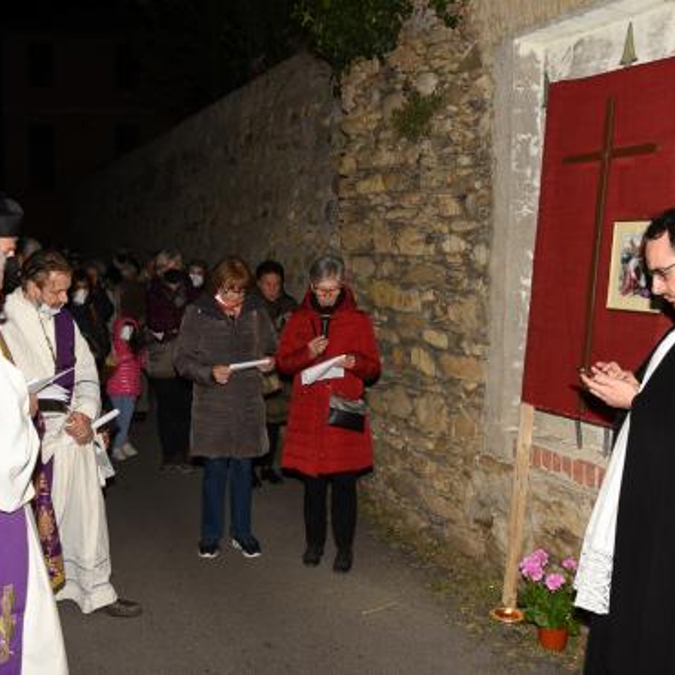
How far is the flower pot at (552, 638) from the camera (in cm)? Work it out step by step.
Opposite edges: (537, 639), (568, 639)
True span ≈ 16.0 cm
Span in pixels = 568 - 537 = 31 px
Focal length ≈ 860 px
Distance from the camera = focal length * true span / span in pixels = 860 * 16.0 / 31 = 443.9 cm
